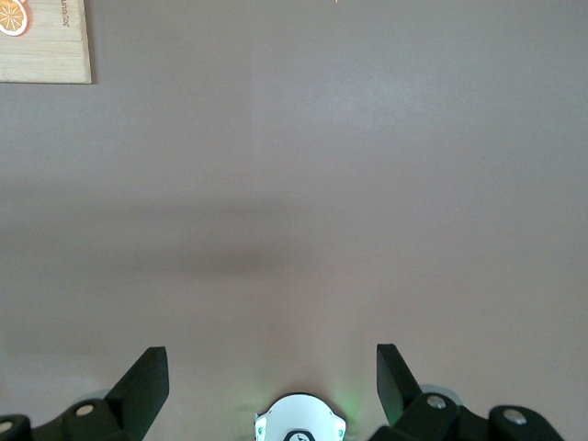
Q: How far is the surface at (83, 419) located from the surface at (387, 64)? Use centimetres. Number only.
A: 62.0
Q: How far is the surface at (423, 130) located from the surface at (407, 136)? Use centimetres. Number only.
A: 2.8
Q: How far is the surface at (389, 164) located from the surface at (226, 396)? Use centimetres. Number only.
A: 56.9
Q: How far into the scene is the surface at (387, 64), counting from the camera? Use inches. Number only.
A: 23.2
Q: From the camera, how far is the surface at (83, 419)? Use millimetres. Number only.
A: 102
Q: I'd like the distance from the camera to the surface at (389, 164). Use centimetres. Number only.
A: 62.5
